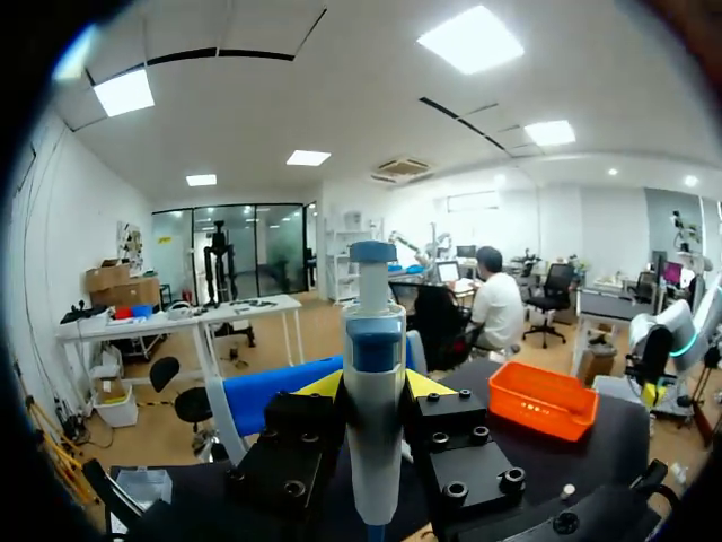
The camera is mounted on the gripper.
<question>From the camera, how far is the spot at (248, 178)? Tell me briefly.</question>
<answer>Looks like 3.97 meters.</answer>
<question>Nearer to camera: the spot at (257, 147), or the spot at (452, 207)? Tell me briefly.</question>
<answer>The spot at (257, 147), it seems.</answer>
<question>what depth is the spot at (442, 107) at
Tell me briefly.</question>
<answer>1.93 meters from the camera.</answer>
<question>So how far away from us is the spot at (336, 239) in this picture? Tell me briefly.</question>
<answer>About 4.74 meters.</answer>
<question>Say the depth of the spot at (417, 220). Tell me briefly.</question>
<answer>Approximately 5.95 meters.</answer>
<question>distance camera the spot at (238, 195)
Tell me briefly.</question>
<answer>I'd estimate 4.76 meters.</answer>
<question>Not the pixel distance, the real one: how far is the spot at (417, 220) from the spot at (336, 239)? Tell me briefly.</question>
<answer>They're about 2.36 meters apart.</answer>
